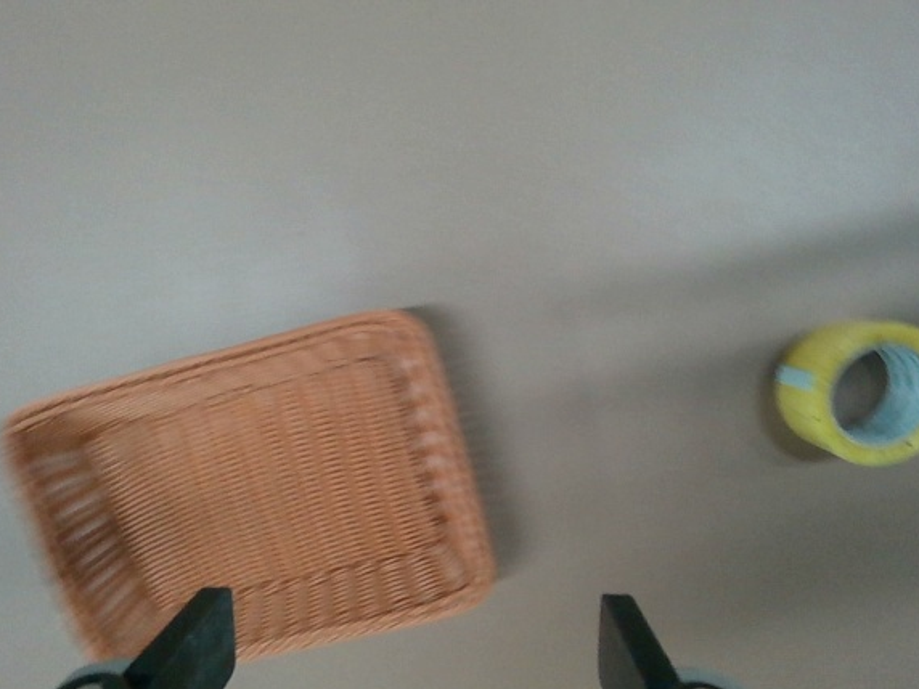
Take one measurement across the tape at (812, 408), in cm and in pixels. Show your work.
Real span ~ 11.1 cm
Opposite edges: (864, 322), (864, 464)
Span in pixels = 464 - 322 = 142 px
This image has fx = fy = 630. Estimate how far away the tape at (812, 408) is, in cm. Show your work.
Depth = focal length * real span / span in pixels = 630 * 11.1 / 142 = 49.2 cm
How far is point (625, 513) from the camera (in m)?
0.533
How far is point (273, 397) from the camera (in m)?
0.517
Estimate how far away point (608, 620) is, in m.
0.141
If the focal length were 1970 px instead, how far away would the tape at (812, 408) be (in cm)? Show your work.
Depth = focal length * real span / span in pixels = 1970 * 11.1 / 142 = 154.0 cm
